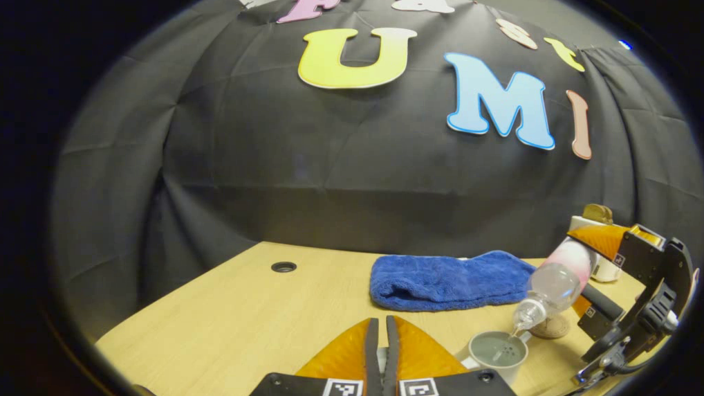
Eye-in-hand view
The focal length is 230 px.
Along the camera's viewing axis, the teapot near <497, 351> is 14 cm out.
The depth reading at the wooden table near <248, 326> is 24 cm.
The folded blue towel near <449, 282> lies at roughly 34 cm from the camera.
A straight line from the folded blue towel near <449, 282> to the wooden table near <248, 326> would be 34 cm long.
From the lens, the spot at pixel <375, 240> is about 58 cm away.
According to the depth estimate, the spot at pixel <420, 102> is 53 cm from the camera.
